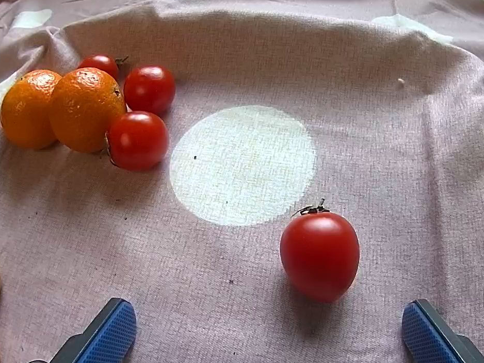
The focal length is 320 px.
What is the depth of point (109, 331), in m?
0.085
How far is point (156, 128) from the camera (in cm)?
12.9
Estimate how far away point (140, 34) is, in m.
0.162
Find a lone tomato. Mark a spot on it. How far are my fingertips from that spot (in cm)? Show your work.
Where the fingertips would meet: at (274, 298), depth ≈ 12.9 cm
Lone tomato: at (320, 256), depth ≈ 9.8 cm
Forward = object depth - fingertip depth = 9.8 - 12.9 = -3.1 cm
Right of the fingertips ≈ 1.4 cm
Down from the fingertips ≈ -2.2 cm
Total distance = √(forward² + right² + down²) = √((-3.1)² + 1.4² + (-2.2)²) = 4.1 cm
